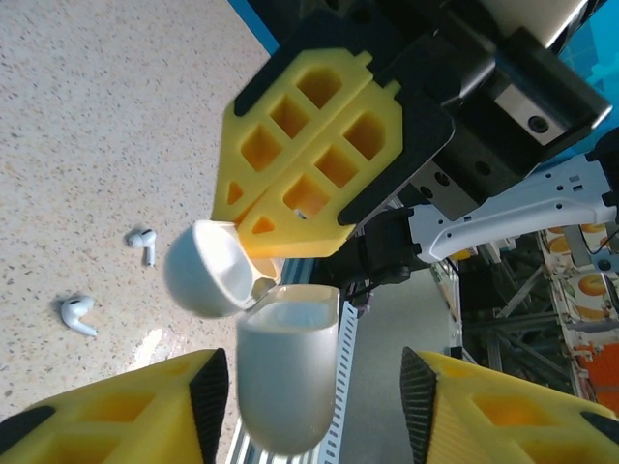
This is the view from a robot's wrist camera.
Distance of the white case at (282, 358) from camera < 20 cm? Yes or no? yes
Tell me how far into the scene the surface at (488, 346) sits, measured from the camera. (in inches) 135.9
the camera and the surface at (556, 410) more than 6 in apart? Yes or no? no
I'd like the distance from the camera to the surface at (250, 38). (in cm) 56.4
